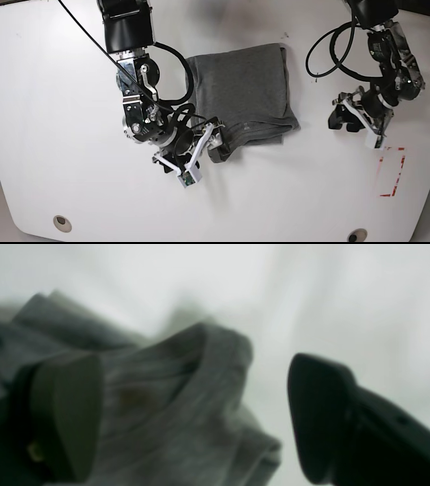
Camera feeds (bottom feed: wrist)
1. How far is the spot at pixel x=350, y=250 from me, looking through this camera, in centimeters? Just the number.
23.0
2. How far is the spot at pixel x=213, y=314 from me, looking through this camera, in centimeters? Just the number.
22.6
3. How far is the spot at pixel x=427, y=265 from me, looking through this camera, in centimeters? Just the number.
22.3
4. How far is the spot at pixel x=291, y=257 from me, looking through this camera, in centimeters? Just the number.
23.2
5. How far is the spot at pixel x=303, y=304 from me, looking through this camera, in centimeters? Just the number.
22.3
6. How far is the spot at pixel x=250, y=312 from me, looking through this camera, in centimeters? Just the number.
22.4
